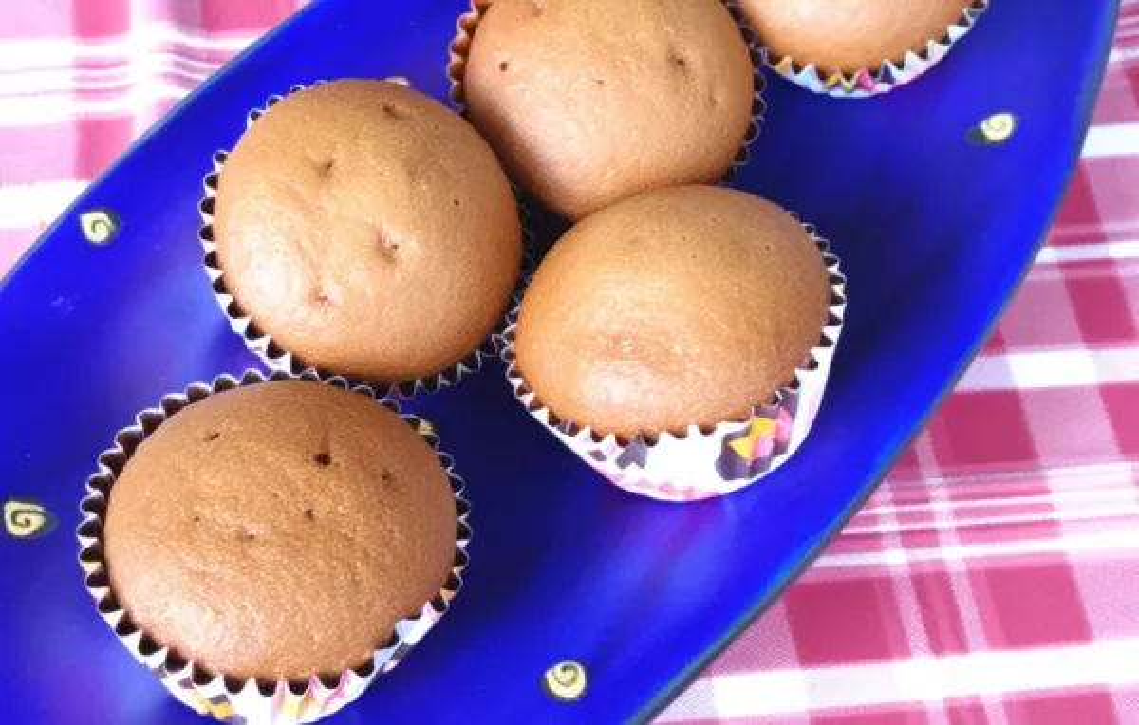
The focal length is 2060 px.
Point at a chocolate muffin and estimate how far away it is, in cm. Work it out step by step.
Position in the image: (280, 530)
Edge pixels: (105, 557), (454, 503)
Size in pixels = √((454 - 105)² + (557 - 503)²) = 353 px
True size ≈ 6.2 cm
Depth = focal length · true size / size in pixels = 2060 · 6.2 / 353 = 36.2 cm
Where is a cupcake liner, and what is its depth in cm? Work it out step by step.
Position in the image: (697, 446)
Edge pixels: (583, 458), (822, 390)
Size in pixels = √((822 - 583)² + (458 - 390)²) = 248 px
True size ≈ 4.7 cm
Depth = focal length · true size / size in pixels = 2060 · 4.7 / 248 = 39.0 cm
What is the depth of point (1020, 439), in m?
0.455
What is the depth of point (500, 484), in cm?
40.5
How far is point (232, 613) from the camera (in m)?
0.352
